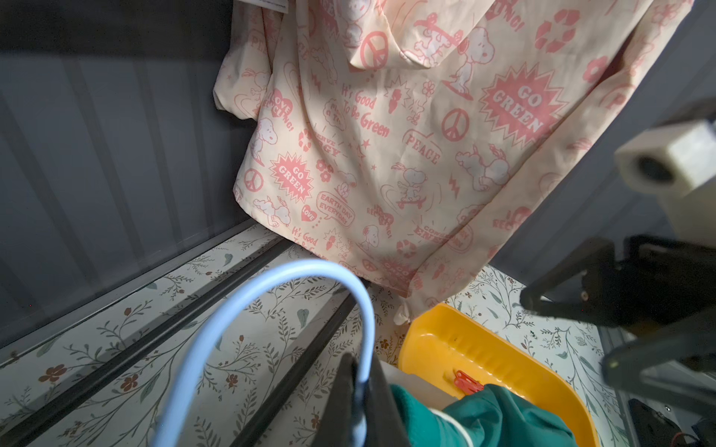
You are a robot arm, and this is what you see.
1. Point (204, 279) and point (159, 120): which of them is farther from the lens?
point (204, 279)
2. Work out how far point (512, 108) is from point (189, 75).
38.5 centimetres
3. Is the camera closer to point (189, 75) than to point (512, 108)?
no
